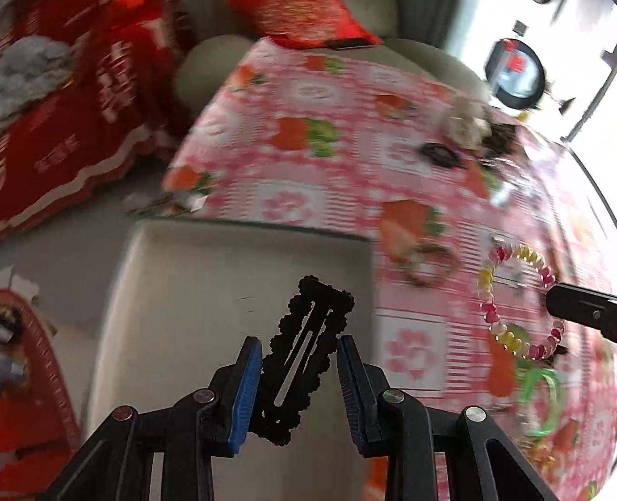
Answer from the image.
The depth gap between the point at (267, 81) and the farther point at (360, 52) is 12.1 inches.
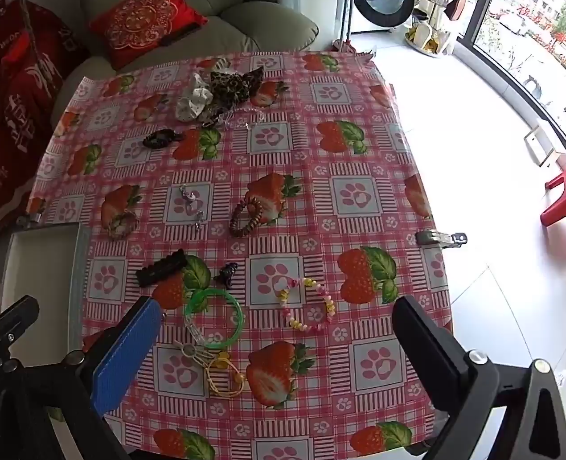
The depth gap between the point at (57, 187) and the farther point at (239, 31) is 14.4 inches.
